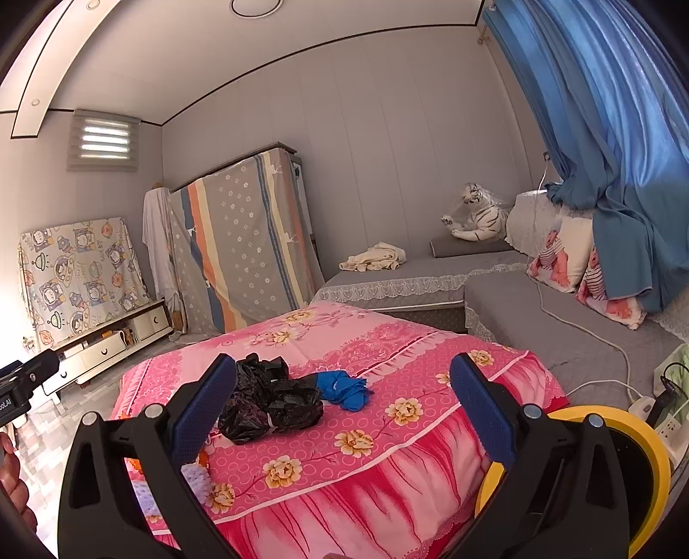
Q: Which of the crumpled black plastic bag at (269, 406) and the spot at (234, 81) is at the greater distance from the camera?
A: spot at (234, 81)
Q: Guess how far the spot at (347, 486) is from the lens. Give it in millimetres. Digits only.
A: 202
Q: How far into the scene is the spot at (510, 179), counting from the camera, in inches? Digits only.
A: 80.2
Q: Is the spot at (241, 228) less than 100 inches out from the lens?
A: yep
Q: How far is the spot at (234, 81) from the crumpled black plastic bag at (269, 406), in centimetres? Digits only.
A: 363.4
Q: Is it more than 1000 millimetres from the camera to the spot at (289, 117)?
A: yep
